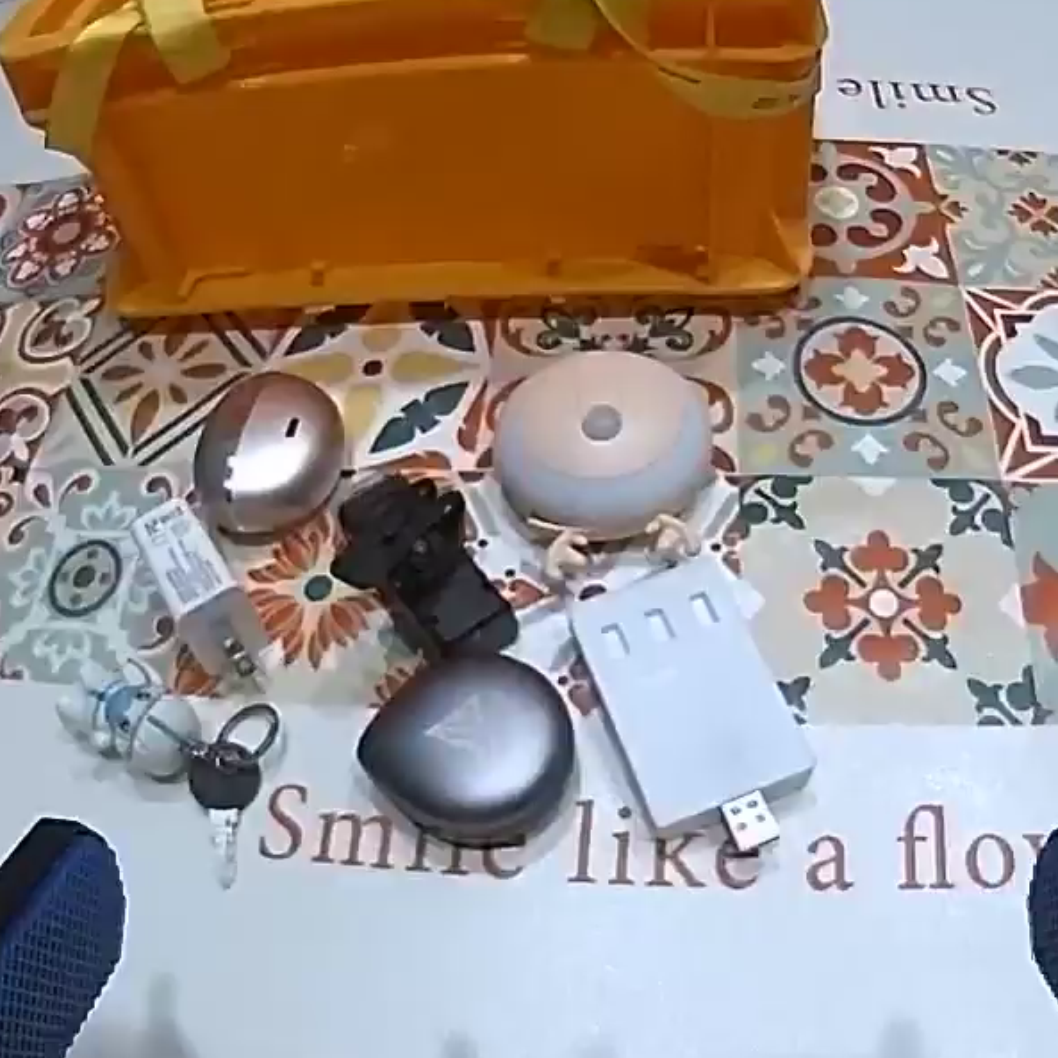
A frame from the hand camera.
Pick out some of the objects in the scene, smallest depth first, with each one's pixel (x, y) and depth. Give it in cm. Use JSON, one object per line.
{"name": "dark gray oval device", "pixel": [473, 750], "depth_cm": 29.4}
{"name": "white power strip", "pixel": [702, 727], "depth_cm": 30.2}
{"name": "key", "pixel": [223, 775], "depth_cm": 31.5}
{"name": "rose gold oval device", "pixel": [268, 455], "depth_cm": 35.8}

